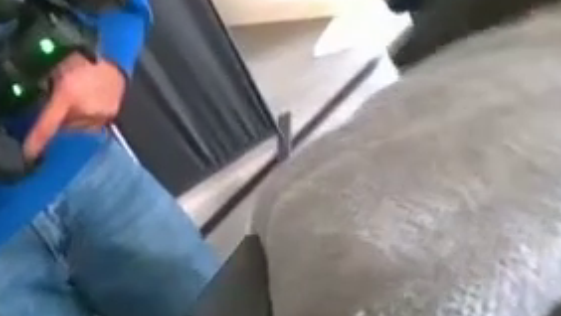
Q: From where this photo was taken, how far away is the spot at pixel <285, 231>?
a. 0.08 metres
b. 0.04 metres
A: a
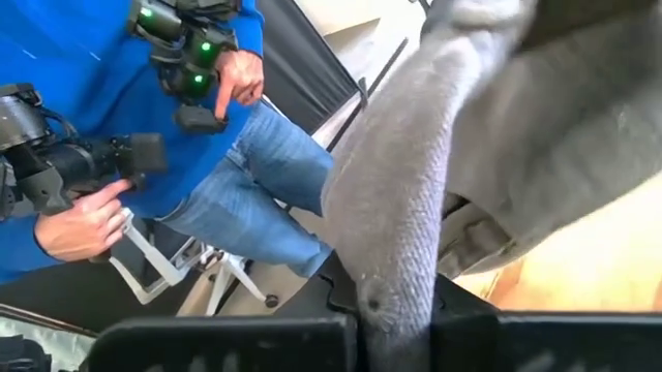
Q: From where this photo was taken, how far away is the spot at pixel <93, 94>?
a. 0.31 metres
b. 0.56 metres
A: b
